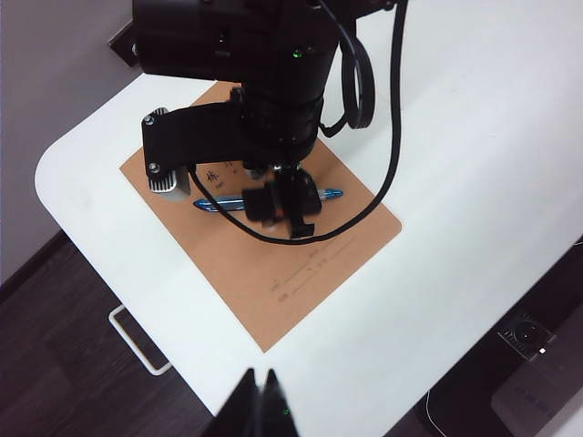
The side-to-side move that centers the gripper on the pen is 2.5 inches left.
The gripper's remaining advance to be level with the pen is 12.1 inches.
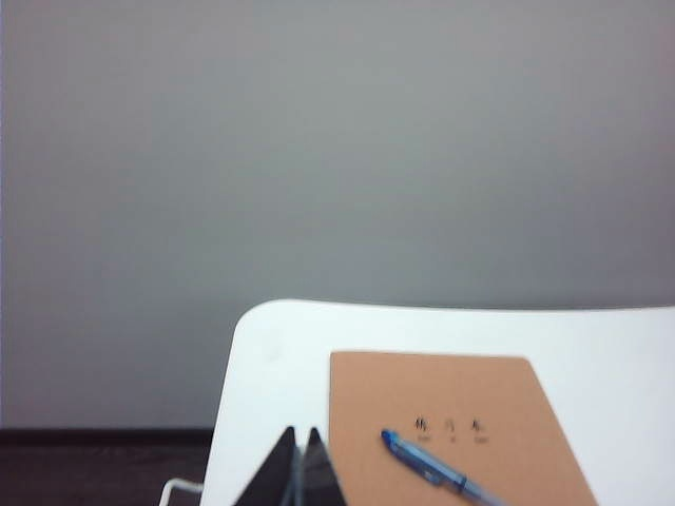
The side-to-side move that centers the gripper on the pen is 2.5 inches right.
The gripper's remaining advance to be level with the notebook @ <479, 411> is 8.3 inches.
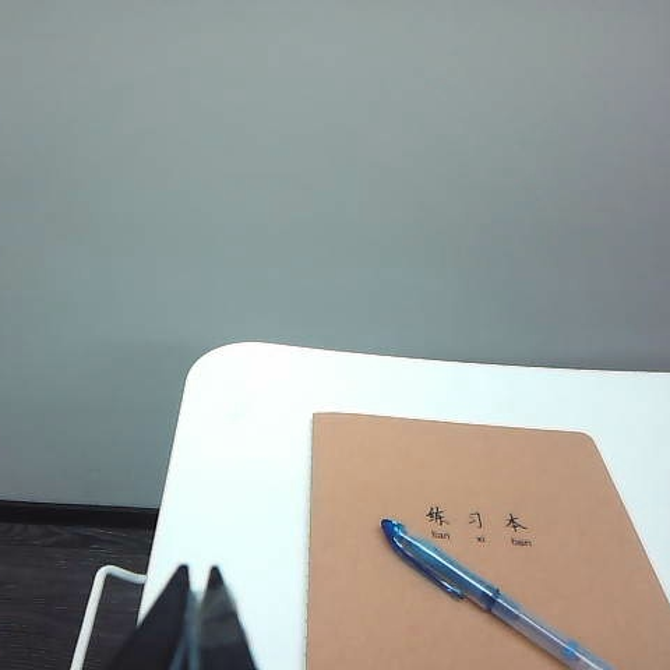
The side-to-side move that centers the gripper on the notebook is 6.2 inches right.
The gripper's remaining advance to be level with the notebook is 8.3 inches.
